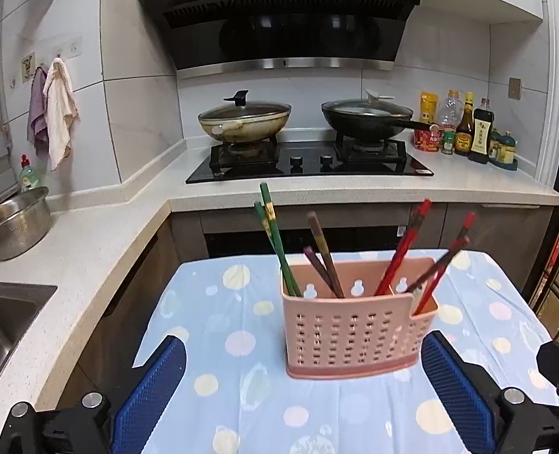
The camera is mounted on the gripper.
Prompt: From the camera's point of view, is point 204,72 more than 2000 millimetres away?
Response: no

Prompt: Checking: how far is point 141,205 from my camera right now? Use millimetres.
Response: 753 millimetres

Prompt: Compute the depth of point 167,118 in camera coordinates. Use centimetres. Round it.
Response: 108 centimetres

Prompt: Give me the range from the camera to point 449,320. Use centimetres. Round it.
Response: 41 centimetres

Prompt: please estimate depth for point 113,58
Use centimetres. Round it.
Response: 65 centimetres

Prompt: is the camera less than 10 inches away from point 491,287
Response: no

